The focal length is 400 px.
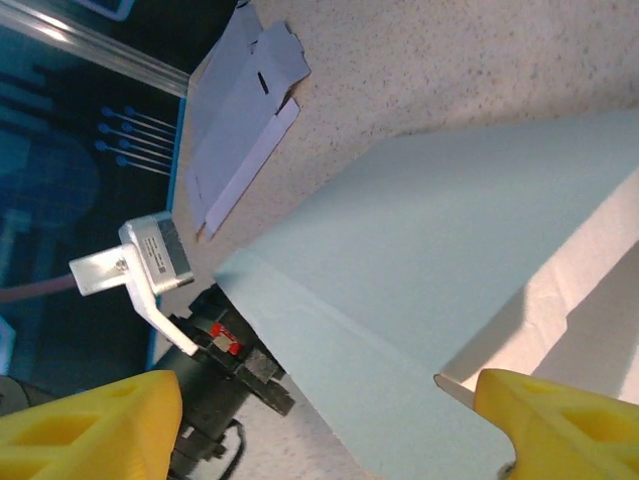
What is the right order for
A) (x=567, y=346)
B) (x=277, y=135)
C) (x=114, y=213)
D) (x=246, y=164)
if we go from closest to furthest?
1. (x=567, y=346)
2. (x=277, y=135)
3. (x=246, y=164)
4. (x=114, y=213)

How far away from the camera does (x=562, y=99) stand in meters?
0.22

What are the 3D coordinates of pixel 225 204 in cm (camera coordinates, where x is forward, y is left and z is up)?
(54.2, 12.9, 4.9)

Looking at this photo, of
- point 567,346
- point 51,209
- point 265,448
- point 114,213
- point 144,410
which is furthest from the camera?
point 114,213

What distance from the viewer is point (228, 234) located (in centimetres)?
53.2

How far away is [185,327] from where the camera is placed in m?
0.24

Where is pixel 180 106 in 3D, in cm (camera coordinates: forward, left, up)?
(87.2, 30.6, 29.5)

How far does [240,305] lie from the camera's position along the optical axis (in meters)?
0.20

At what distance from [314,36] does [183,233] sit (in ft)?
1.26

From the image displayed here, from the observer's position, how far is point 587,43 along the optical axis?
217 mm

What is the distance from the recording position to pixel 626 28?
20.4 cm

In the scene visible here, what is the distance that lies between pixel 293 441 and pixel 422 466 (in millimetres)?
296

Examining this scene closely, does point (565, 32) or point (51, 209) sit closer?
point (565, 32)

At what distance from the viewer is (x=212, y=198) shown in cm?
56.6

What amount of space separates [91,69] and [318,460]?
32.09 inches

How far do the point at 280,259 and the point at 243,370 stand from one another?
0.204 ft

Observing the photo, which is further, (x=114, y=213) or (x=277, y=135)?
(x=114, y=213)

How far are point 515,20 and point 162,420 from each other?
296 millimetres

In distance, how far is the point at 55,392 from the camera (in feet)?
2.07

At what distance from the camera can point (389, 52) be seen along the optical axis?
0.35 metres

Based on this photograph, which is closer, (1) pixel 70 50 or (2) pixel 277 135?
(2) pixel 277 135

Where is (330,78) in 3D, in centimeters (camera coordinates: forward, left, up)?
(41.1, -1.1, 16.8)

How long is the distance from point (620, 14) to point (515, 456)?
24.1cm
